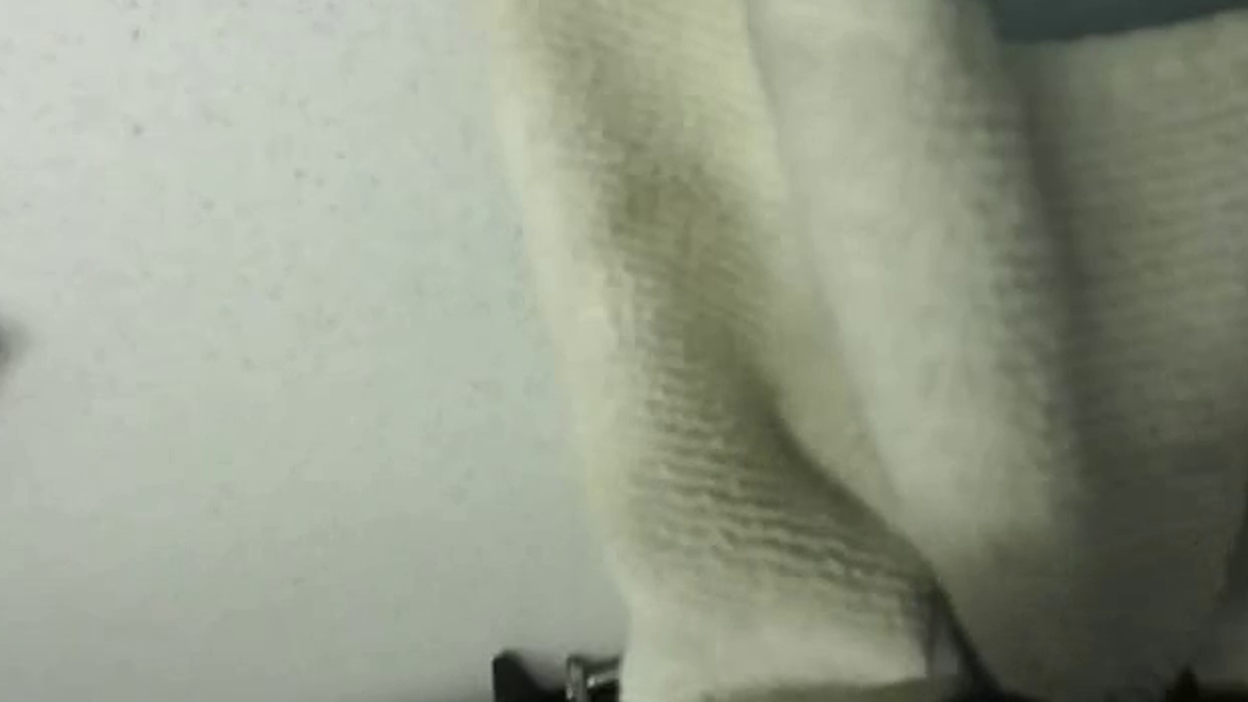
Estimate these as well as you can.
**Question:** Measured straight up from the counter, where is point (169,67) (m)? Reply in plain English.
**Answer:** It's 0.000 metres up.

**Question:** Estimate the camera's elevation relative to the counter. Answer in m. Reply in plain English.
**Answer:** It's 0.420 metres up.

